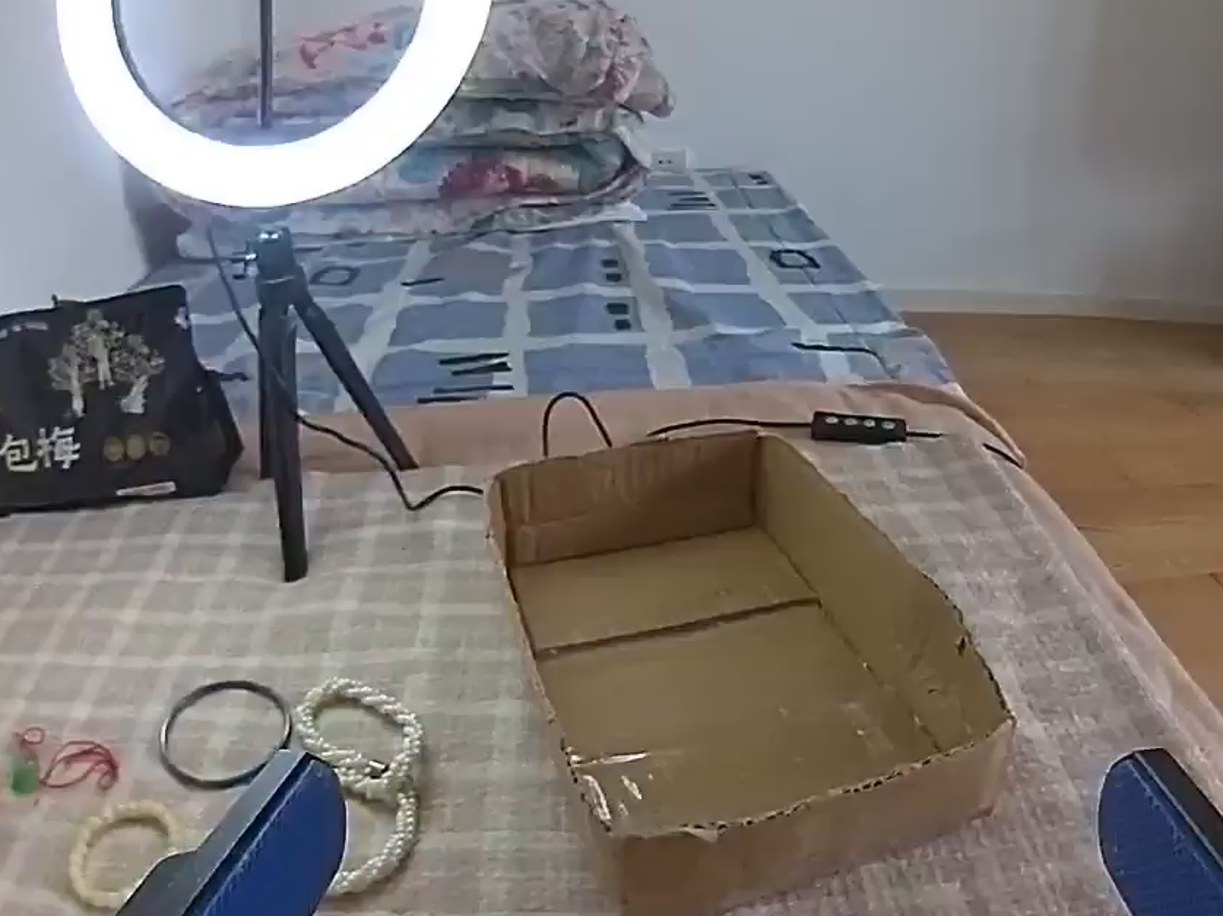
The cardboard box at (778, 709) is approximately 18.6cm in width.
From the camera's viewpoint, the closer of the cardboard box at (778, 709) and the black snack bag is the cardboard box.
